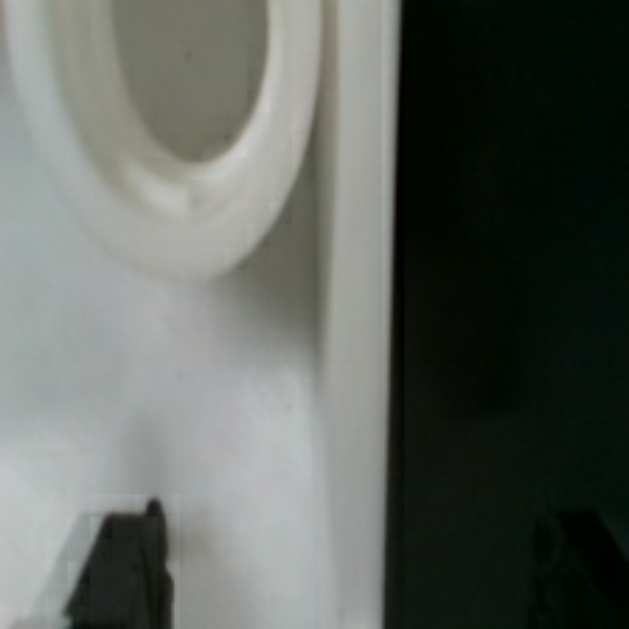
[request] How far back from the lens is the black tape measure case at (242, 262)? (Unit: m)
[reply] No black tape measure case visible.
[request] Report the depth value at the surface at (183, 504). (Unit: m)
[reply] 0.089 m.
